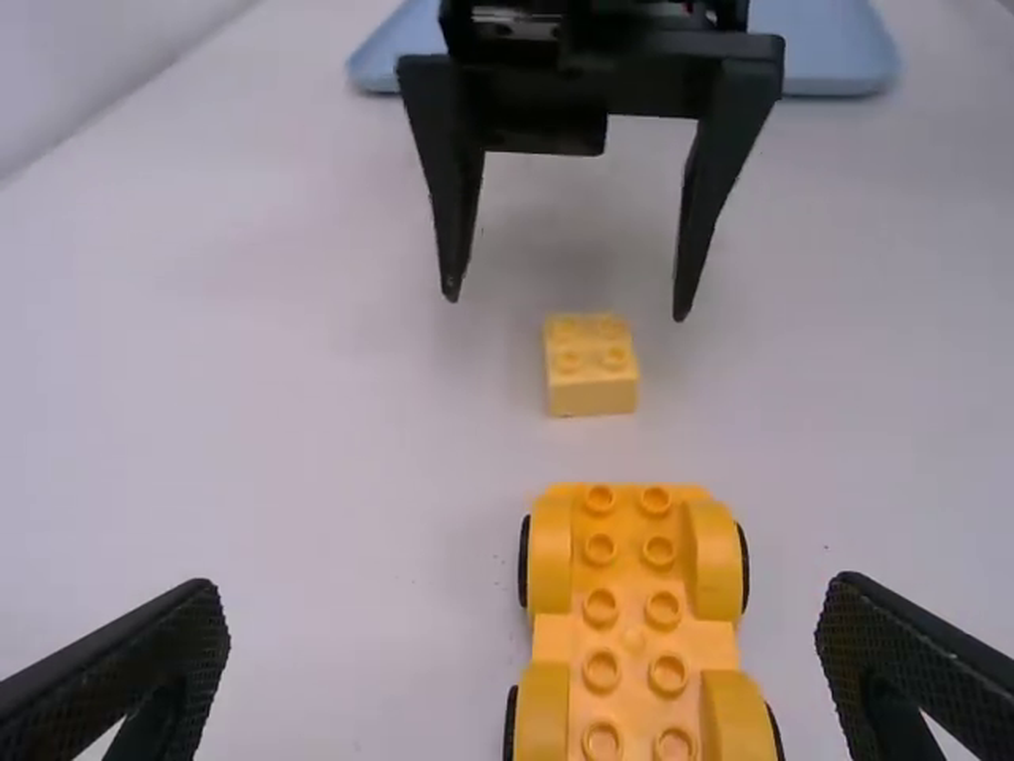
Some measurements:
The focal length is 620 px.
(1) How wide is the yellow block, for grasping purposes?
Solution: 3.4 cm
